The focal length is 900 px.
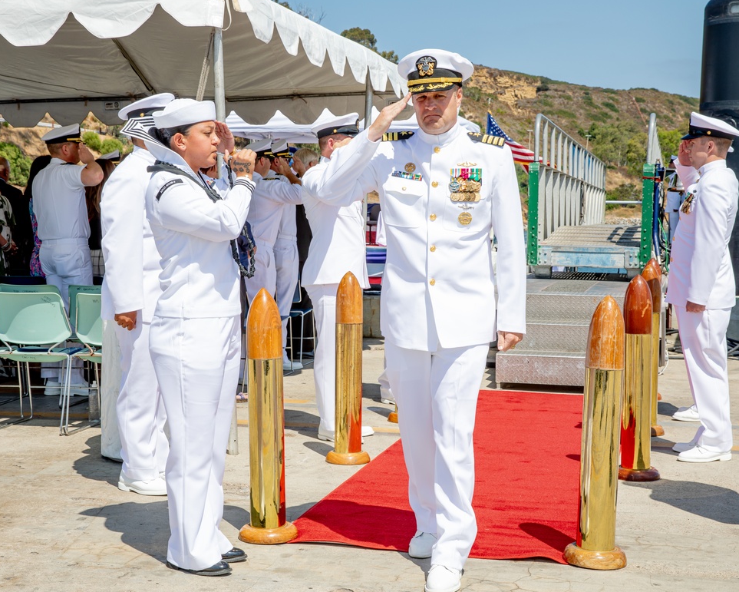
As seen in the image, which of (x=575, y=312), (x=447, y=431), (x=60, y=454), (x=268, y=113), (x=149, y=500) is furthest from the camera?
(x=268, y=113)

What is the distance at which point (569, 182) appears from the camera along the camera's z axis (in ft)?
44.3

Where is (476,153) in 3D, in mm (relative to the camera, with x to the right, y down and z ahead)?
(479, -637, 4034)

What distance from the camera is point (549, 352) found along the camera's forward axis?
8.70 meters

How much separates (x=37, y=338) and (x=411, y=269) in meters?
4.01

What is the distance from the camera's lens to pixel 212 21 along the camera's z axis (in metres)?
6.06

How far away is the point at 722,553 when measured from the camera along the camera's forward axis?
14.3ft

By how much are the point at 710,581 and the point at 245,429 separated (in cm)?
403

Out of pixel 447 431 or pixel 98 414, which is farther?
pixel 98 414

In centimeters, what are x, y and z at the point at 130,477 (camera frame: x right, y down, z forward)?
(-144, 109, 542)

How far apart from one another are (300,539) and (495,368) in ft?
17.7

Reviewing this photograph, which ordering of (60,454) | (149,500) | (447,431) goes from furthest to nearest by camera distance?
1. (60,454)
2. (149,500)
3. (447,431)

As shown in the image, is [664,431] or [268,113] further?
[268,113]

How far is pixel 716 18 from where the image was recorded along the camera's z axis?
40.3 ft

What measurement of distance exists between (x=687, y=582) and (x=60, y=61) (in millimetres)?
8526

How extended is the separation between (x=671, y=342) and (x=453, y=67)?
9111 millimetres

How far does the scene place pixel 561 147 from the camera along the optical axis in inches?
473

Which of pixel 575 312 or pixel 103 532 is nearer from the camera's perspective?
pixel 103 532

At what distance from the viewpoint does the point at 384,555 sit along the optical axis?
14.1 ft

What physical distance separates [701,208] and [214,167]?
3.43 m

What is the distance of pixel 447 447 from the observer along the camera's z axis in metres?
3.97

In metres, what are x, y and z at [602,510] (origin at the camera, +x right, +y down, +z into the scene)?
(1.06, 0.97, 4.11)

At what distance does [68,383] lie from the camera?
6830 mm
